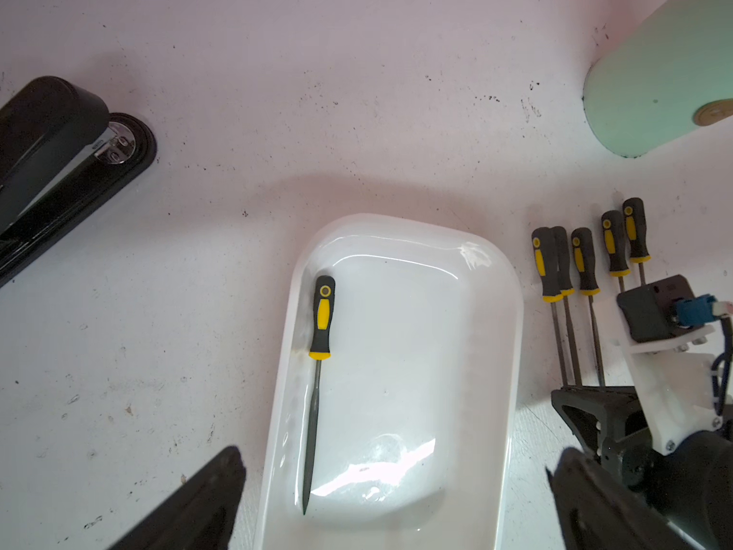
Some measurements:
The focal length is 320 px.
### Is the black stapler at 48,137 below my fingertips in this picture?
No.

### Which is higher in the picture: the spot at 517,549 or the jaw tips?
The jaw tips.

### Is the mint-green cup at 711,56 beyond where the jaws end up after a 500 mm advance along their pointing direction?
No.

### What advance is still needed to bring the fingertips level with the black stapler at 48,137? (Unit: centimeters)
13.6

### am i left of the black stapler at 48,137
No.

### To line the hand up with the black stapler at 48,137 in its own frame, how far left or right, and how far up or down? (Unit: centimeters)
left by 19.8 / up by 7.5

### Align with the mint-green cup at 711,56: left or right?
right

